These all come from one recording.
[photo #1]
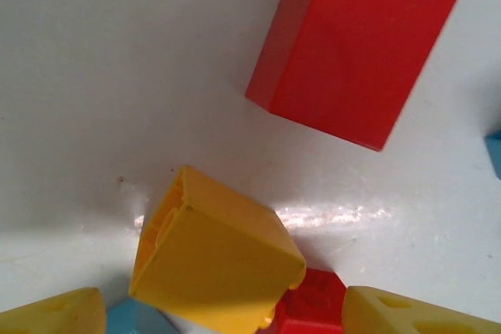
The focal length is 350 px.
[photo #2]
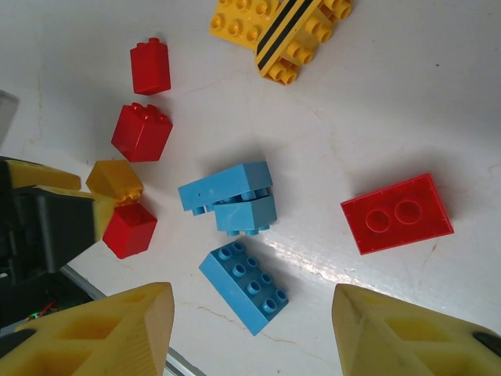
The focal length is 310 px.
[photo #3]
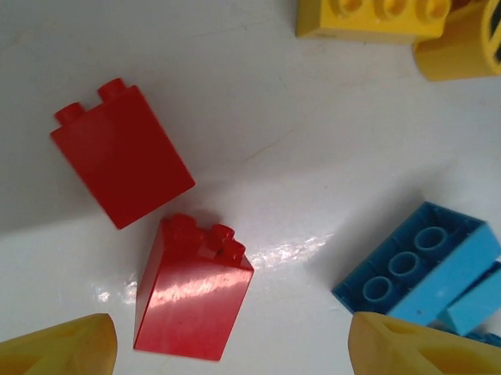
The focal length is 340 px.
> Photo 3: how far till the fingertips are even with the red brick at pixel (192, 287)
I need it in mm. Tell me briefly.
20 mm along the approach axis.
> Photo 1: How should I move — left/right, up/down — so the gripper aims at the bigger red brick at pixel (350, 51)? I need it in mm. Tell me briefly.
Translate 28 mm right and 63 mm up.
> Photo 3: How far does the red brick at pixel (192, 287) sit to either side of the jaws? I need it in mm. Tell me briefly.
13 mm left, roughly.
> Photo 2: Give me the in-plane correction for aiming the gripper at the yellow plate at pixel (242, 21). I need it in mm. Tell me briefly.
7 mm left and 80 mm up should do it.
